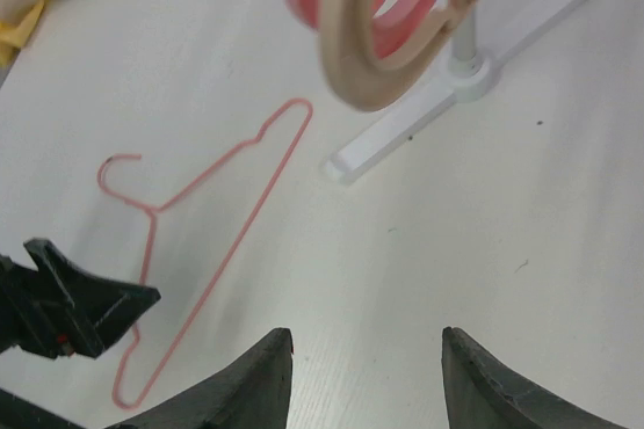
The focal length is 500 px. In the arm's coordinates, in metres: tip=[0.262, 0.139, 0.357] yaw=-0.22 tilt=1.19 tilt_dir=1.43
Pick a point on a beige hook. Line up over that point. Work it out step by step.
Beige hook: at (368, 78)
Spot straight below the gripper: (439, 401)
Error right in the image ≈ -0.001 m
Error up in the image ≈ 0.097 m
Image right, in the arm's axes = (cos(yaw), sin(yaw)) = (cos(-0.22), sin(-0.22)) = (0.976, -0.218)
Image up, in the arm's axes = (-sin(yaw), cos(yaw)) = (0.218, 0.976)
Move = error right · image right + error up · image up = -0.001 · (0.976, -0.218) + 0.097 · (0.218, 0.976) = (0.020, 0.095) m
Goal = tip + move = (0.262, 0.139) + (0.020, 0.095) = (0.282, 0.234) m
Distance to move = √(0.020² + 0.095²) = 0.097 m
Lined up to begin with (within 0.02 m)? 0.097 ≥ 0.02, so no
